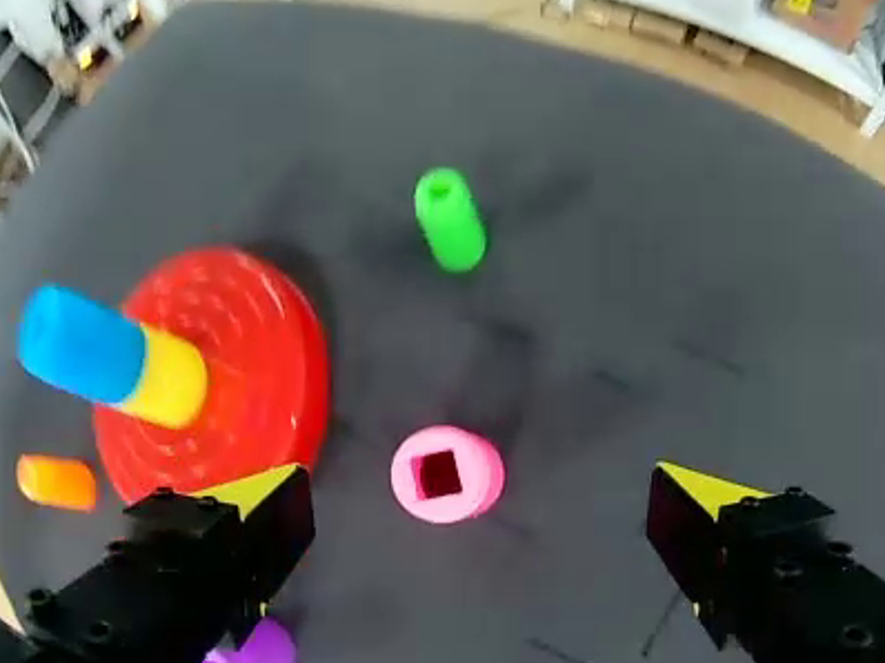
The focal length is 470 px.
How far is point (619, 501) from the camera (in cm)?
19.5
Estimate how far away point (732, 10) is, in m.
1.043
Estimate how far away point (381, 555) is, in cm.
19.6
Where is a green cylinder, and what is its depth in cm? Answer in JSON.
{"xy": [456, 234], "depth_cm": 22.0}
